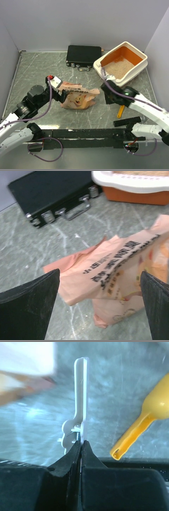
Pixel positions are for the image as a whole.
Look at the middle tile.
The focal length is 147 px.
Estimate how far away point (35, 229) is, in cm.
50.0
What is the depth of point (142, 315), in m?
0.355
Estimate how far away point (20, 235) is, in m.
0.494
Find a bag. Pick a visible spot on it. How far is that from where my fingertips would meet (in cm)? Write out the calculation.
Where the fingertips would meet: pixel (99, 273), depth ≈ 14.9 cm
Bag: pixel (125, 266), depth ≈ 25.6 cm
Ahead = object depth - fingertip depth = 25.6 - 14.9 = 10.7 cm
Right of the fingertips ≈ 4.0 cm
Down from the fingertips ≈ 0.1 cm
Total distance = sqrt(ahead^2 + right^2 + down^2) = sqrt(10.7^2 + 4.0^2 + 0.1^2) = 11.4 cm
